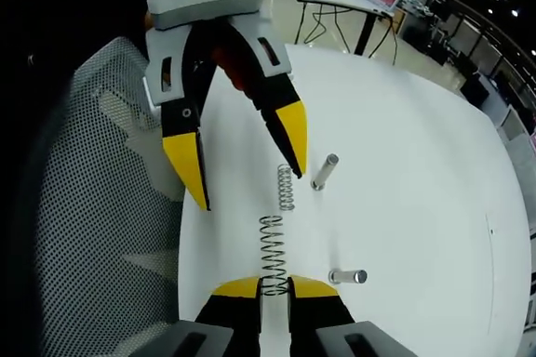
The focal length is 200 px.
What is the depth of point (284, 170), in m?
0.234
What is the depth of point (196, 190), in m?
0.110
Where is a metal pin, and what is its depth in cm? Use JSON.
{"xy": [331, 160], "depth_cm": 17.6}
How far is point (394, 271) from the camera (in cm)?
19.0
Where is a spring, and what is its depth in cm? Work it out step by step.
Location: (284, 171)
Edges: (283, 164), (287, 210)
Span in the image = √((287 - 283)² + (210 - 164)²) = 46 px
True span ≈ 5.6 cm
Depth = focal length × true span / span in the image = 200 × 5.6 / 46 = 24.3 cm
